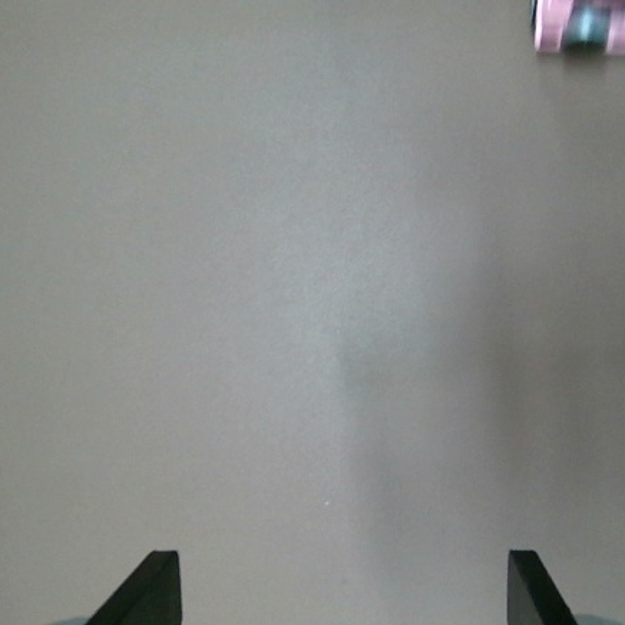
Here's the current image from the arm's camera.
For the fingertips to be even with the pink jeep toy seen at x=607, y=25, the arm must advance 138 millimetres.
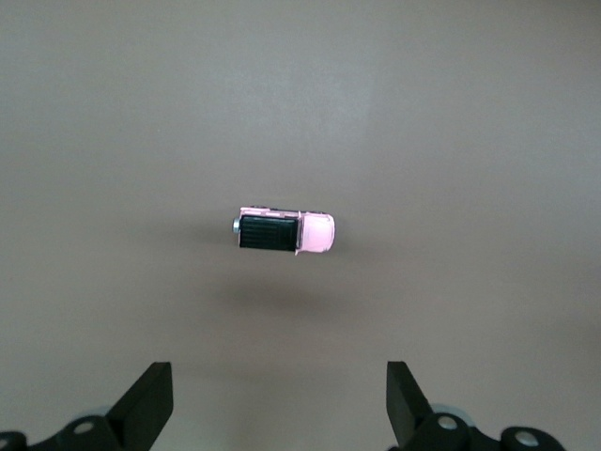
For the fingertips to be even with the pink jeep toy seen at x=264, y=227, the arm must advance 296 millimetres.
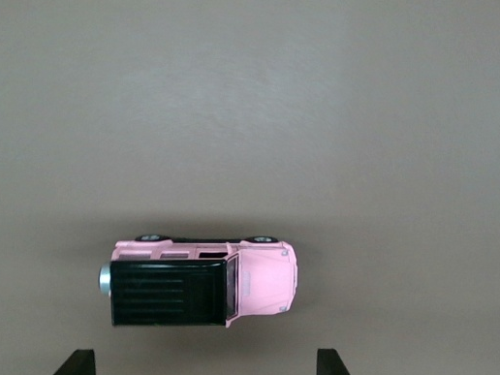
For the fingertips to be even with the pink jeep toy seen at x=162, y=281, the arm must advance 61 millimetres.
